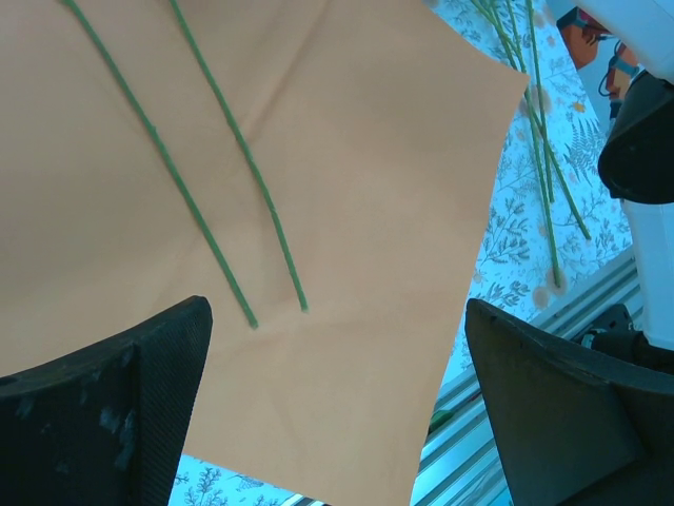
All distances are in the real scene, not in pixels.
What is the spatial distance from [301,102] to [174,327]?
337mm

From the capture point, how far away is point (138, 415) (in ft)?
0.319

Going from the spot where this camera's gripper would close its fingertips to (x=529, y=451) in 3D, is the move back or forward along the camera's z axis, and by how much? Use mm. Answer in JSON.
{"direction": "back", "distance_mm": 51}

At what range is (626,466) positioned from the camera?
6.5cm

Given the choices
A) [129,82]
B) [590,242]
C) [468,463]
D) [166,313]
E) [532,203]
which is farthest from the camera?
[590,242]

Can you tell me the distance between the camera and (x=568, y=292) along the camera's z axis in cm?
53.2

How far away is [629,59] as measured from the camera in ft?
2.118

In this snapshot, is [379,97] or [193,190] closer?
[193,190]

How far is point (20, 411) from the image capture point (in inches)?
2.45

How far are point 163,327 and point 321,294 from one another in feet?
0.876

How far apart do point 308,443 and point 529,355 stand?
29.0cm

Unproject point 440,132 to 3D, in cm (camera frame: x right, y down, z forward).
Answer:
(12.7, -14.3, 48.5)

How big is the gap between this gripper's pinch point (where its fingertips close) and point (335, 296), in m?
0.235

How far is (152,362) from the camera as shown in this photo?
0.343 ft

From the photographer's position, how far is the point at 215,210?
350 millimetres

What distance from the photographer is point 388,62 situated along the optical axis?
471mm

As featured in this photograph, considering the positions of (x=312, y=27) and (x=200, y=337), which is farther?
(x=312, y=27)

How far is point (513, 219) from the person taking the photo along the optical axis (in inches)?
20.15

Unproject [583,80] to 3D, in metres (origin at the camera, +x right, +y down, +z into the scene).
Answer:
(0.433, -0.299, 0.704)

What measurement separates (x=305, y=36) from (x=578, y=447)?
44.4 cm

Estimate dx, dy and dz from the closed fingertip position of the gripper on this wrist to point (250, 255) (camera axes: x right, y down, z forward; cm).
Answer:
(-7.3, -1.7, 20.6)

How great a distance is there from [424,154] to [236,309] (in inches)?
10.78

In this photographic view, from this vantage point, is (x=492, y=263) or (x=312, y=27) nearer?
(x=312, y=27)

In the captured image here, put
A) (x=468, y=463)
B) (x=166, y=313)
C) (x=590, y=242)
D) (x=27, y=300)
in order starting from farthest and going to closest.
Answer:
(x=590, y=242) > (x=468, y=463) > (x=27, y=300) > (x=166, y=313)

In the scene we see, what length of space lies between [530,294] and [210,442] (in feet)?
1.290

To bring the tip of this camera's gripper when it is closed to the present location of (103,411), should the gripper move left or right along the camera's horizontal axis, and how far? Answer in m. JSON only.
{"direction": "left", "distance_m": 0.048}

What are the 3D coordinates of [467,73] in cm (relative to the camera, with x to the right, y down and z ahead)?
(17.3, -23.3, 52.8)
